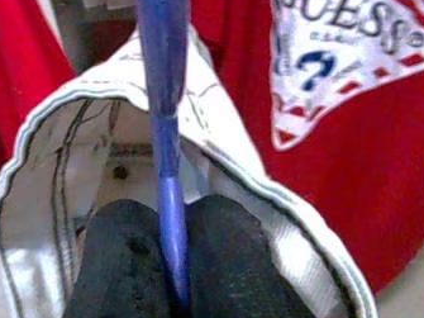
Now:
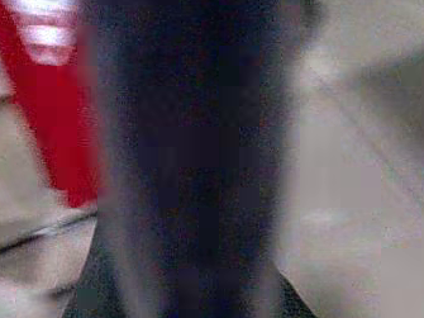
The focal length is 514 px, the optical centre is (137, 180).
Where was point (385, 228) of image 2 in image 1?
out of view
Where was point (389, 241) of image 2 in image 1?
out of view
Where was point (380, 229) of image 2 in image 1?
out of view
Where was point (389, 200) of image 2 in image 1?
out of view
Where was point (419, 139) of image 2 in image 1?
out of view
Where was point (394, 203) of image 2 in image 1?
out of view
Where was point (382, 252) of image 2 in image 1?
out of view
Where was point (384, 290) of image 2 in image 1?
out of view
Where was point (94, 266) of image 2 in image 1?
on the gripper
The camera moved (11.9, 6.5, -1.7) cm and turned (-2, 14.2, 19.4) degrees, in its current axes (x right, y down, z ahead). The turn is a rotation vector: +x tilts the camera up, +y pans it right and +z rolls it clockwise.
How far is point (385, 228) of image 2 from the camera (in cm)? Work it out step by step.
Match in image 1: out of view, so can't triangulate
Depth by eye ≈ 84.5 cm
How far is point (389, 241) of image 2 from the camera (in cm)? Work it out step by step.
Match in image 1: out of view, so can't triangulate
Depth by eye ≈ 83.3 cm
